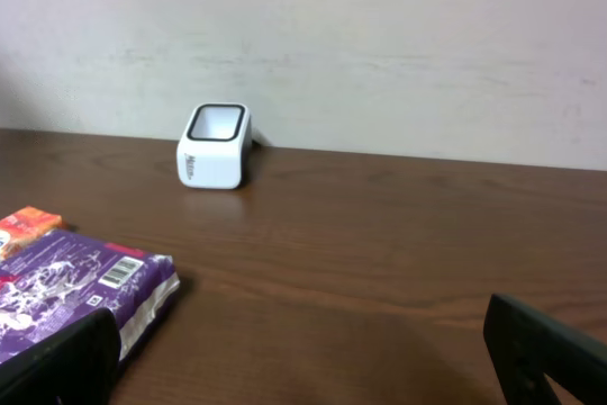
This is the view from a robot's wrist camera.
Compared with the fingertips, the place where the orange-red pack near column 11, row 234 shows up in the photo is higher.
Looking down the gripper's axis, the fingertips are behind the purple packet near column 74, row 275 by 14.6 centimetres.
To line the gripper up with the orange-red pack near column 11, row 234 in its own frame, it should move 28.5 centimetres to the left and 11.1 centimetres down.
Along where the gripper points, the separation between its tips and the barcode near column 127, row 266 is 16.2 centimetres.
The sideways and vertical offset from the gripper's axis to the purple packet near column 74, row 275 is 16.1 centimetres to the left and 8.9 centimetres down.
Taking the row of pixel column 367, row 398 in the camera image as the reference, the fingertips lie above it.
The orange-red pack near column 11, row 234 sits 39.2 centimetres from the gripper's fingertips.
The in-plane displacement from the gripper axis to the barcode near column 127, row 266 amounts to 12.8 centimetres to the left and 9.1 centimetres down.
